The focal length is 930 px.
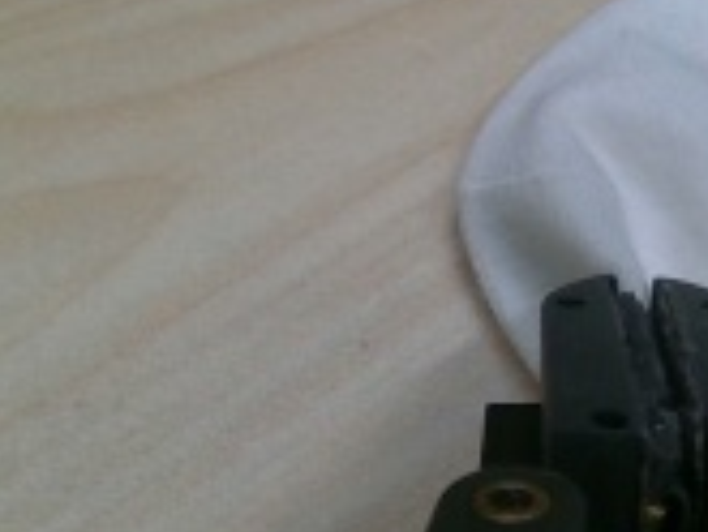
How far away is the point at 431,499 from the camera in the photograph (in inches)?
4.21

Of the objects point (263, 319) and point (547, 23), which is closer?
point (263, 319)

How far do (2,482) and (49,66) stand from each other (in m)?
0.059

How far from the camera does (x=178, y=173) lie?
0.428 feet

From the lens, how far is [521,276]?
0.107m

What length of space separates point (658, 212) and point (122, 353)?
0.066 m

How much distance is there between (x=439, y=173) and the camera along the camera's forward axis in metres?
0.129

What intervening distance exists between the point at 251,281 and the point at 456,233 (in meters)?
0.026

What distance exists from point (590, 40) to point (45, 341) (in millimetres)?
82

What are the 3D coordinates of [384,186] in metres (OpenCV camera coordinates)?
(0.005, -0.011, 0.128)

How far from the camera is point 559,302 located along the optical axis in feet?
0.299

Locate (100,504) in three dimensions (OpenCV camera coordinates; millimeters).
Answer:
(-27, 26, 109)

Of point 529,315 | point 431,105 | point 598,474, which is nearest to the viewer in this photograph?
point 598,474

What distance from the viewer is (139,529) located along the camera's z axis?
0.107 metres

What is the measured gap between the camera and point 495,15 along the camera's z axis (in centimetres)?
14.3

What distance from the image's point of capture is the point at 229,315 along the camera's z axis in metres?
0.120

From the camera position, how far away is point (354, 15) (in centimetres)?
14.3

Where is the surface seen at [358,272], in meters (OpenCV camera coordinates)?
(0.001, 0.001, 0.122)

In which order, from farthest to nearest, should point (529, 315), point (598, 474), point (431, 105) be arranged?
point (431, 105) → point (529, 315) → point (598, 474)

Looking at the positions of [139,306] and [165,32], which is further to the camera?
[165,32]

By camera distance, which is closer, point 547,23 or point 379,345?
point 379,345

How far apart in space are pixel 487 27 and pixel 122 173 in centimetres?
5.6
